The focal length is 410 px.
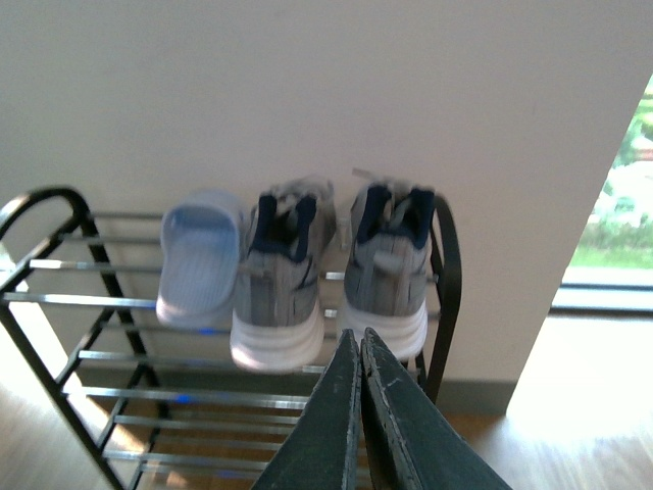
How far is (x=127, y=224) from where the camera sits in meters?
0.567

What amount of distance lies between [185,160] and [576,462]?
85.1 centimetres

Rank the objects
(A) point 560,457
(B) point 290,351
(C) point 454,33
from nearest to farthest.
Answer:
(B) point 290,351
(C) point 454,33
(A) point 560,457

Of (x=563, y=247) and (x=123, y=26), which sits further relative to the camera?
(x=563, y=247)

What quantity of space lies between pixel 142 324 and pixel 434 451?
2.366ft

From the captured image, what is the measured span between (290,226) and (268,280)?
0.093 m

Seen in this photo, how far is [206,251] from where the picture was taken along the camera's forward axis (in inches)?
17.29

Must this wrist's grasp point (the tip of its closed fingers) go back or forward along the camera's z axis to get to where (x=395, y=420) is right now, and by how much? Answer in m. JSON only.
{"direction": "back", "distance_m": 0.032}

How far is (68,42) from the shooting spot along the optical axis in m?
0.446

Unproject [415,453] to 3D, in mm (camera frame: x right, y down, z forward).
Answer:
(14, 31, 62)

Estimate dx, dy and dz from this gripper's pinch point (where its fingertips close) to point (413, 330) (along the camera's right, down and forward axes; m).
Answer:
(0.061, 0.041, 0.224)

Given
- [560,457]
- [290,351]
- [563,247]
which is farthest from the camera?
[560,457]

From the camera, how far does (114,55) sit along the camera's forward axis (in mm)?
452

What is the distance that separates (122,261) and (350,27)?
1.521ft

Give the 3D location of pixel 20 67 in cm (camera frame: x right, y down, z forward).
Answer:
(-35.2, -21.0, 46.4)

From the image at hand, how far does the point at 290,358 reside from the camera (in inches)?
12.58

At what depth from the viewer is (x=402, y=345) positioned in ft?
1.063

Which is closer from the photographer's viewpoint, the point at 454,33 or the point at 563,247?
the point at 454,33

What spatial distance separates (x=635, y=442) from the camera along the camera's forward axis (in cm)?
78.4

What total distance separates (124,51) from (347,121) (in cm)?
26.1

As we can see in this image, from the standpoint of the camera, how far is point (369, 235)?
333 mm

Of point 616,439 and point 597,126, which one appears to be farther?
point 616,439

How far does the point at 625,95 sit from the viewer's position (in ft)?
1.465

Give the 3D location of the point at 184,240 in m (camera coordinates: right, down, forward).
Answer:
(-0.159, -0.011, 0.452)

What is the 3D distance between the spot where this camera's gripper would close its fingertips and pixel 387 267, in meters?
0.191

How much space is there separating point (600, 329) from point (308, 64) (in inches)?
39.29

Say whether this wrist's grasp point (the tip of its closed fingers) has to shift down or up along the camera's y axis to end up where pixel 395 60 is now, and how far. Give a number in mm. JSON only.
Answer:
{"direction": "up", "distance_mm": 230}
